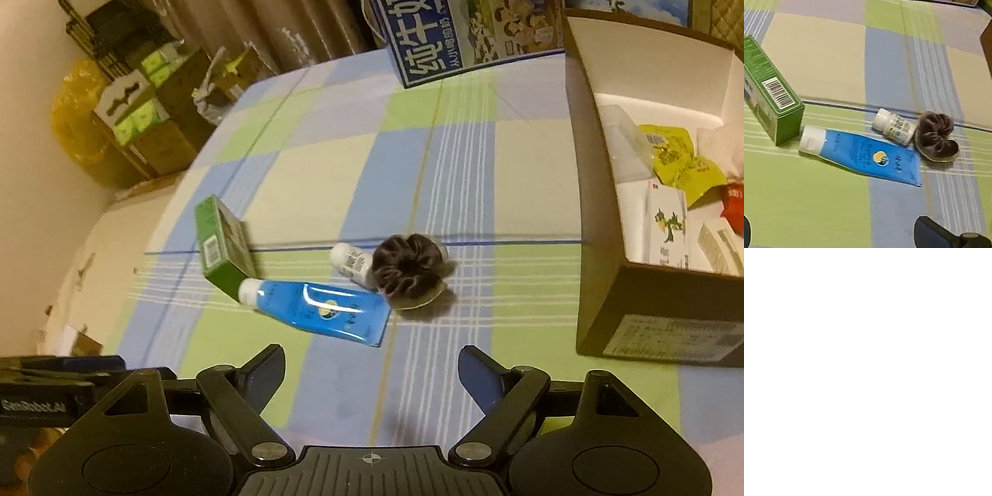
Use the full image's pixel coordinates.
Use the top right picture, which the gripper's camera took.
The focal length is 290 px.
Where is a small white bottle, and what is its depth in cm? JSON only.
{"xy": [893, 126], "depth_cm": 32.4}
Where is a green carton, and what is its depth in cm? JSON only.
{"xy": [763, 93], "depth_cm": 26.7}
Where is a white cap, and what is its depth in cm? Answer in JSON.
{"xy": [812, 140], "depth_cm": 28.7}
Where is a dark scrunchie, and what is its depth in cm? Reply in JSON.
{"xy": [939, 139], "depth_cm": 31.2}
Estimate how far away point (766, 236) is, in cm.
25.5
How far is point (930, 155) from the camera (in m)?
0.315
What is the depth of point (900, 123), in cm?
32.3
